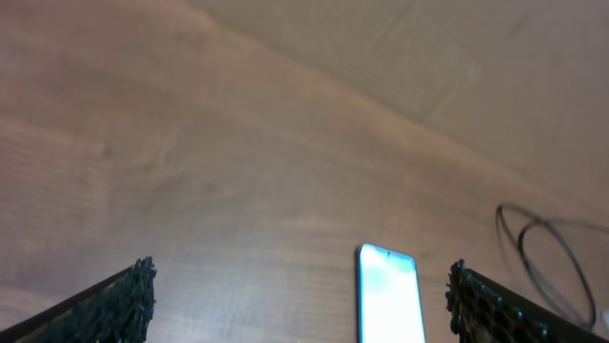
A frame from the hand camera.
Using depth, how far is the spot at (390, 244) from the spot at (228, 193)? No need to be exact. Answer in a sentence.
Answer: That's roughly 195 mm.
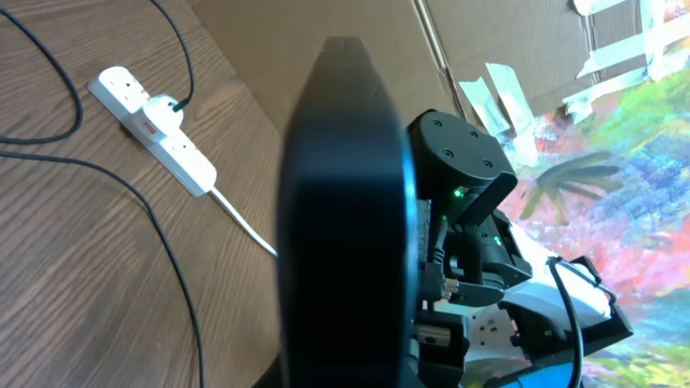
Using depth, how far is the spot at (567, 227) from the spot at (45, 340)? No need to be exact. Answer in a sentence.
Answer: That's roughly 1252 mm.
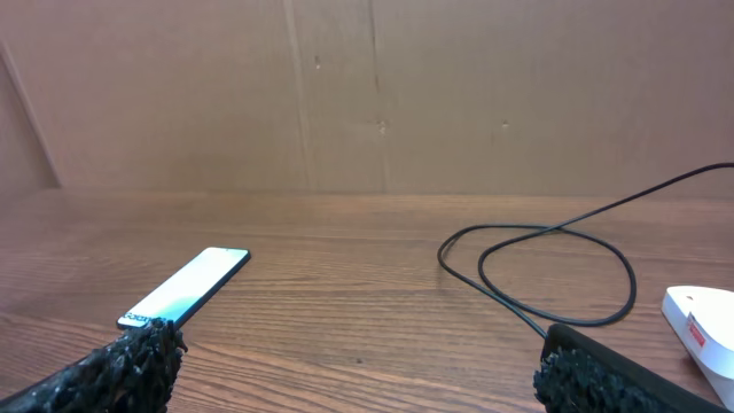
Using depth, how far is the spot at (387, 40) from the spot at (255, 285)? No need to be exact. Answer in a sentence.
Answer: That's roughly 399 mm.
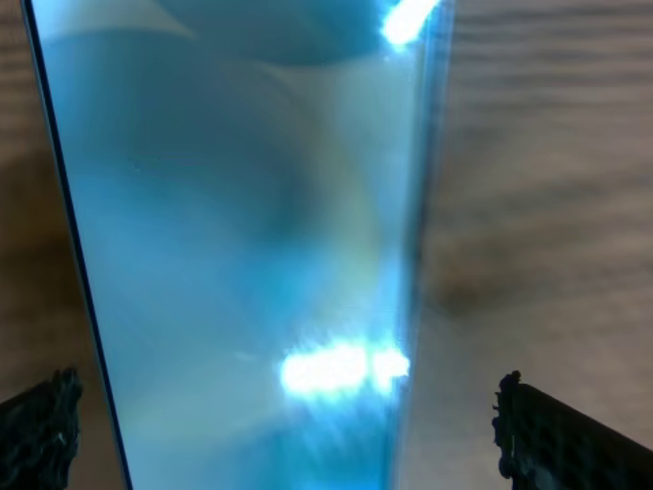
Using depth, how far is the spot at (438, 165) from the spot at (291, 161)? No need to be exact. Answer in a sentence.
Answer: That's roughly 33 mm.
